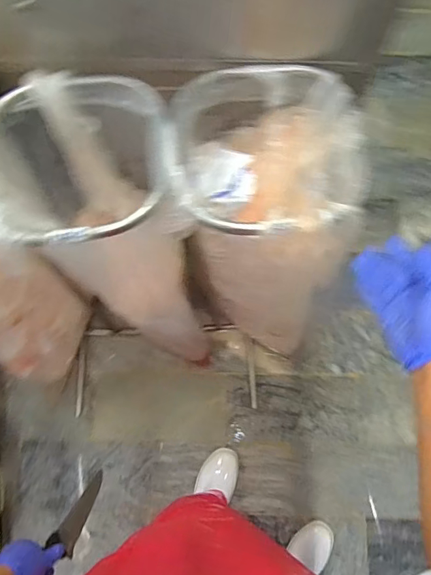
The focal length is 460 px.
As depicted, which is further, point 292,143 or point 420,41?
point 420,41

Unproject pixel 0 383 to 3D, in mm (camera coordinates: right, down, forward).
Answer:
(-617, 274, 1308)

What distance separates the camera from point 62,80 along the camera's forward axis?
81.8 cm

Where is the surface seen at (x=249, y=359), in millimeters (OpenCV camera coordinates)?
(103, 222, 1403)

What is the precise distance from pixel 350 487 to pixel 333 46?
3.755ft

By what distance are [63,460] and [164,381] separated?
374 millimetres

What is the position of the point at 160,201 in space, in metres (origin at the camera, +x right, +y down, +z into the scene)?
(-0.092, -0.143, 0.758)

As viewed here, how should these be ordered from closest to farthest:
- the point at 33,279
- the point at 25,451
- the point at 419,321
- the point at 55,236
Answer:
the point at 55,236 → the point at 33,279 → the point at 25,451 → the point at 419,321

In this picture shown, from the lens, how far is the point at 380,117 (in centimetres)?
163.0

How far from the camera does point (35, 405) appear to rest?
1338 millimetres

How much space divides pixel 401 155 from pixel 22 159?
1304 mm

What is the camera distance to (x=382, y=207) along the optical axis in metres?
1.644

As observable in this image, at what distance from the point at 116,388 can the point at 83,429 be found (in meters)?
0.153

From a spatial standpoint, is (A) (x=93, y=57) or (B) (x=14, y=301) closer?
(A) (x=93, y=57)

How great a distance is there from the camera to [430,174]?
159.8 cm

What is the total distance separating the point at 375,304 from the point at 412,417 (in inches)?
17.70

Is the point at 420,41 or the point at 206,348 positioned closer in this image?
the point at 206,348

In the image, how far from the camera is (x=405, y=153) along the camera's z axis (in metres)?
1.615

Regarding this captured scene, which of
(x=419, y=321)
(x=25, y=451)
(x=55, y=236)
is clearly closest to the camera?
(x=55, y=236)

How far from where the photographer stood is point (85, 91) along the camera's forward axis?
2.770 ft

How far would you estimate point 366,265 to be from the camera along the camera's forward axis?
167.2 cm

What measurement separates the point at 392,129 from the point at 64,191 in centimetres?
121.5

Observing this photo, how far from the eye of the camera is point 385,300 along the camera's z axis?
1.644 metres
